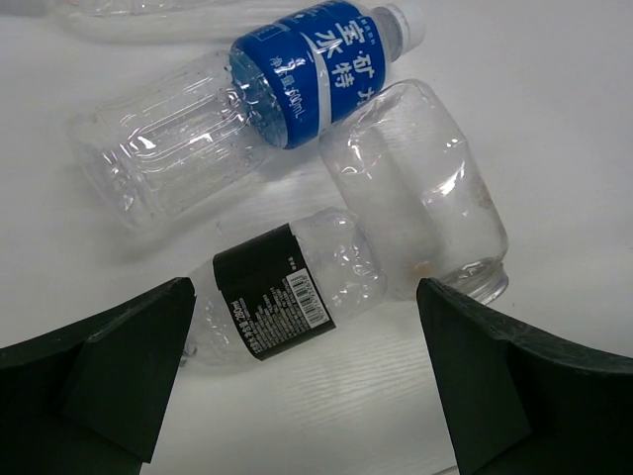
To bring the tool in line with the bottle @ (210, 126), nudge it left.
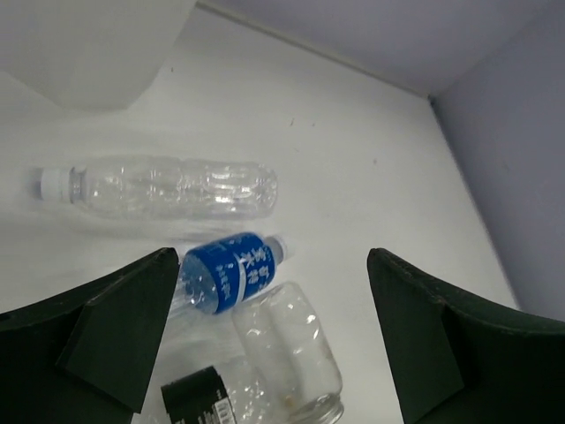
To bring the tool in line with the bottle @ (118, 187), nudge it left.
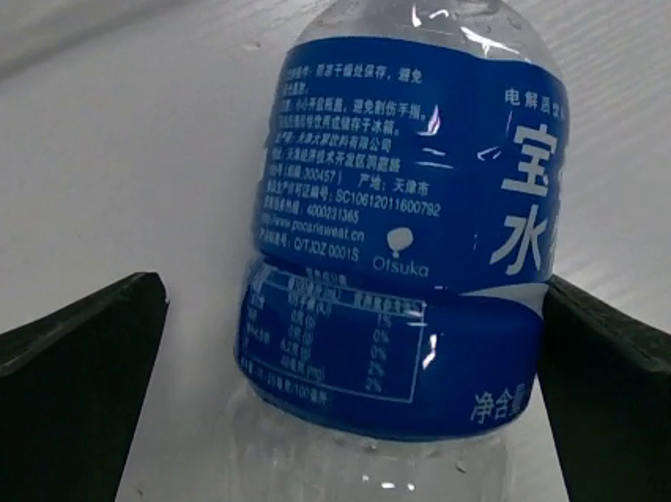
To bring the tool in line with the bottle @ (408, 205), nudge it right.
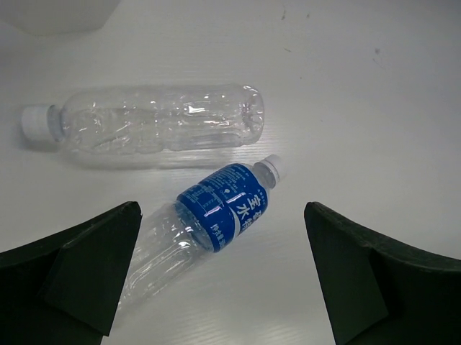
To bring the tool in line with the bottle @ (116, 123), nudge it left.
